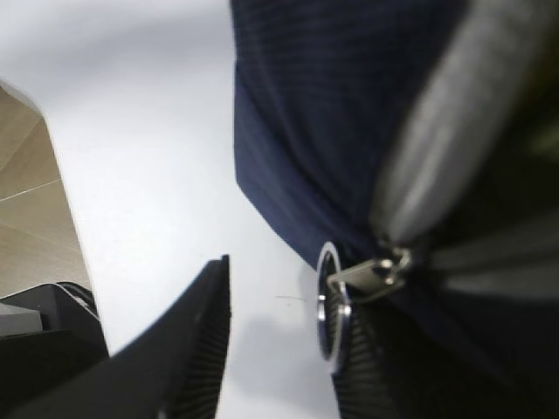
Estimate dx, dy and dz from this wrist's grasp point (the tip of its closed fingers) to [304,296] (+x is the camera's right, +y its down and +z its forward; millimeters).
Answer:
(11, 19, 63)

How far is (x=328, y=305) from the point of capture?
0.12 metres

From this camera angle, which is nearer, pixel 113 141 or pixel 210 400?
pixel 210 400

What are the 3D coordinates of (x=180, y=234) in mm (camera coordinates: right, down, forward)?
(-45, 18, 192)

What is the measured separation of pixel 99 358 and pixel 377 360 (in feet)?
2.61

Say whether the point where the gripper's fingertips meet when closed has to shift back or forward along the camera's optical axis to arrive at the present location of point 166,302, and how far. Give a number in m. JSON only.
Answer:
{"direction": "forward", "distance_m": 0.058}

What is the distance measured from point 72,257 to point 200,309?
3.167ft

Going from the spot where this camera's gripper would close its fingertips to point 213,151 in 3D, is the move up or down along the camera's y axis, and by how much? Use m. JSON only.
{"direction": "up", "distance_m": 0.046}

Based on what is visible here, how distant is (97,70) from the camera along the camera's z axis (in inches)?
9.08

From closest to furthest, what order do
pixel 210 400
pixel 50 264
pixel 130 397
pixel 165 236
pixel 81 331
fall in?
pixel 130 397, pixel 210 400, pixel 165 236, pixel 81 331, pixel 50 264

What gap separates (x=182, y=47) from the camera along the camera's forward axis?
23.9cm

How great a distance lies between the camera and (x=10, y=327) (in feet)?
2.22

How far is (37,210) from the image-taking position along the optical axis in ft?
3.24

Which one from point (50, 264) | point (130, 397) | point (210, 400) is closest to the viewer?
point (130, 397)

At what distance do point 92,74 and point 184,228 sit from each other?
104 millimetres

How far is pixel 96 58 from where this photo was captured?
0.768 feet

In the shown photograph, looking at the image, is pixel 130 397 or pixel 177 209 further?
pixel 177 209

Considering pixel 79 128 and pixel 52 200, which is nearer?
pixel 79 128

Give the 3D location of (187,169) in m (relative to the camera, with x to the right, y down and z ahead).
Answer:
(-0.045, -0.011, 0.205)

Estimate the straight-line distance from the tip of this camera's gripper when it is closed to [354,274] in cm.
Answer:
2.9

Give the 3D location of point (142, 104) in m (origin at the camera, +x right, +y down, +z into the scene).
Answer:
(-0.071, -0.046, 0.221)

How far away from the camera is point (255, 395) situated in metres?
0.17

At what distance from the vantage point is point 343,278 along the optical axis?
10.1cm

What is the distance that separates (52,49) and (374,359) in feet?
0.79

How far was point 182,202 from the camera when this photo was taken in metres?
0.20

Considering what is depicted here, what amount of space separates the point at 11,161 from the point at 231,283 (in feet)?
3.52

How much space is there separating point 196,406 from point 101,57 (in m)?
0.21
